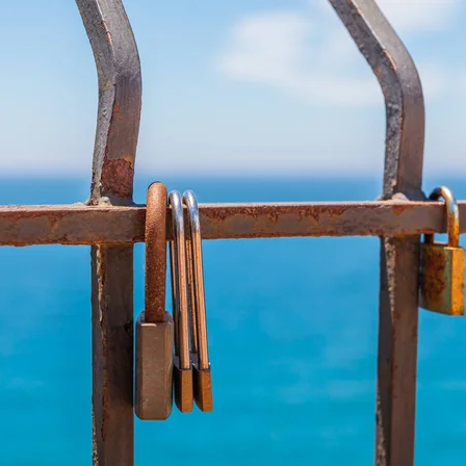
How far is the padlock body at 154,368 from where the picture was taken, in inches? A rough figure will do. Roughly 20 inches.
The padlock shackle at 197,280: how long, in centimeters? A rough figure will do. around 9 centimeters
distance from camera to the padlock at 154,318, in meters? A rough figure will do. The padlock at 154,318 sits about 0.51 meters away.
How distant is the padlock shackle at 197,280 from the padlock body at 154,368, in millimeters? About 47 millimeters apart.
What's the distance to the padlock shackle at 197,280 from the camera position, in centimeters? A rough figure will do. Approximately 51 centimeters.
